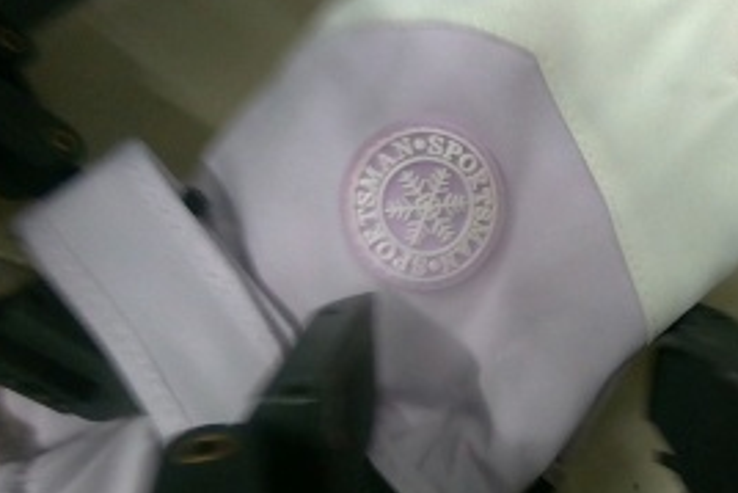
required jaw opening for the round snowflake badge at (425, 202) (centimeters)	2.4
